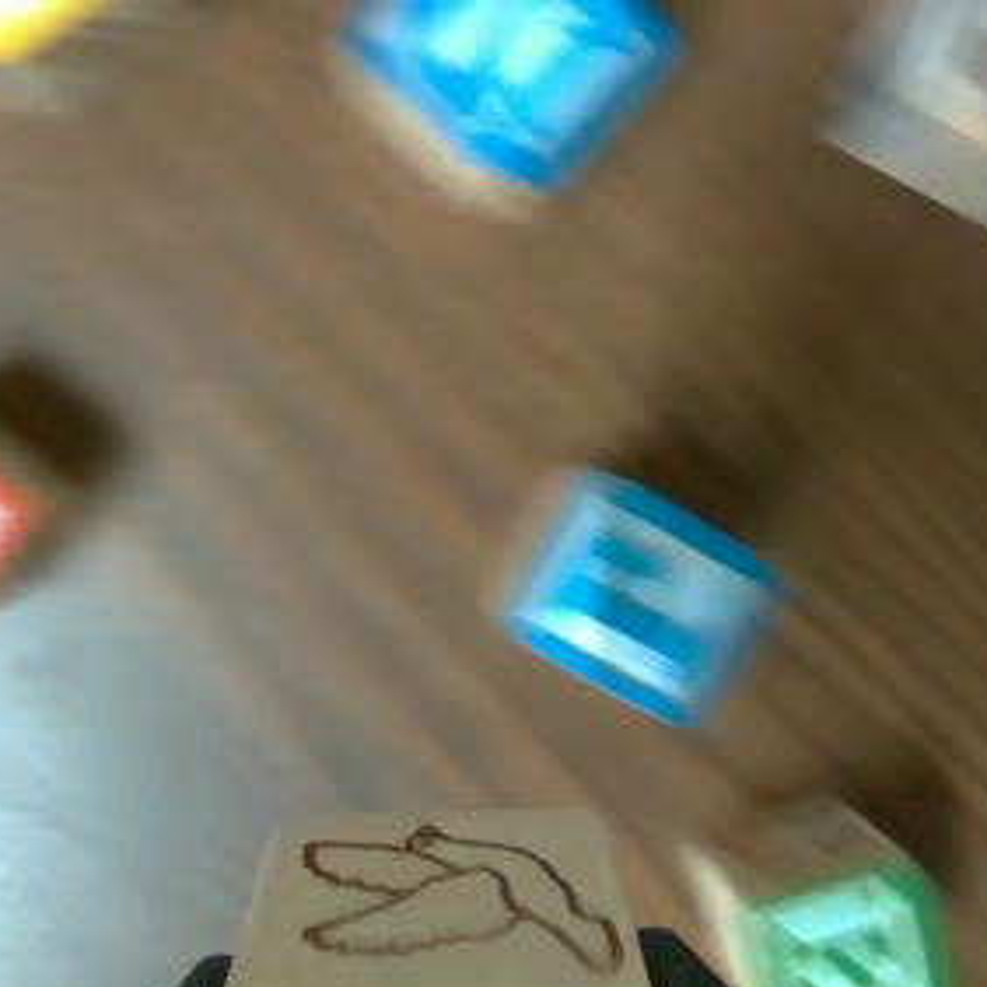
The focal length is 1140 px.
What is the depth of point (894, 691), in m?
0.210
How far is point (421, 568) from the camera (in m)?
0.203
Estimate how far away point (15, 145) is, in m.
0.188
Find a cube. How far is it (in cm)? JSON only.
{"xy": [635, 593], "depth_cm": 17.4}
